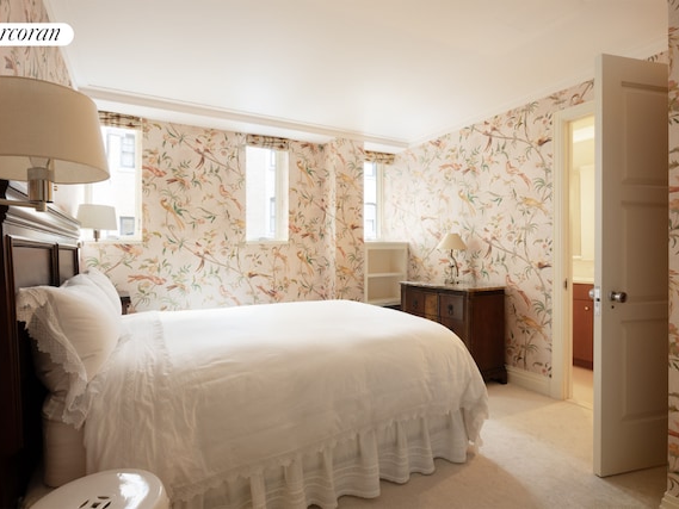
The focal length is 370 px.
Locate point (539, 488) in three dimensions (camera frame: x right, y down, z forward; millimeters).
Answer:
(1005, 1177, 1894)

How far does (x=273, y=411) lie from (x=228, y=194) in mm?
2951

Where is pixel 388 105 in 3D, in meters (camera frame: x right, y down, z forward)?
(0.46, -1.42, 3.54)

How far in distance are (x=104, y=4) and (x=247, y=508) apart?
268 centimetres

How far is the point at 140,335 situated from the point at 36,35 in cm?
143

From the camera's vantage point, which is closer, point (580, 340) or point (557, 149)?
point (557, 149)

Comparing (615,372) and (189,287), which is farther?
(189,287)

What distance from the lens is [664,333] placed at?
2061mm

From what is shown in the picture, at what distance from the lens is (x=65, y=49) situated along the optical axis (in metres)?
2.42

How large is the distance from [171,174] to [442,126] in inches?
117

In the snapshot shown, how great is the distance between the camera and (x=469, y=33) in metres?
2.37

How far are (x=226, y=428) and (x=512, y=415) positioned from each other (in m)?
2.24

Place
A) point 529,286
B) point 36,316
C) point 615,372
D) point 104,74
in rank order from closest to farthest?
point 36,316 → point 615,372 → point 104,74 → point 529,286

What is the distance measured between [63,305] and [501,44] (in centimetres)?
288

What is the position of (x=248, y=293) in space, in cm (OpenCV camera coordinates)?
(-102, 44, 407)

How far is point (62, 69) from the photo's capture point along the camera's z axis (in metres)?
2.49

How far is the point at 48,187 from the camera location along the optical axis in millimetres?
862

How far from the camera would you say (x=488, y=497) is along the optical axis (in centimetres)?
180

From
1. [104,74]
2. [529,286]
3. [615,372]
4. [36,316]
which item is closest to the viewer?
[36,316]

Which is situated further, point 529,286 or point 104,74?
point 529,286

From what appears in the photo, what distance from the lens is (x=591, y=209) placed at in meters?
4.41

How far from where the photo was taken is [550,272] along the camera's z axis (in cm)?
315

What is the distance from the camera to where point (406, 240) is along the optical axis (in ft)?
15.9
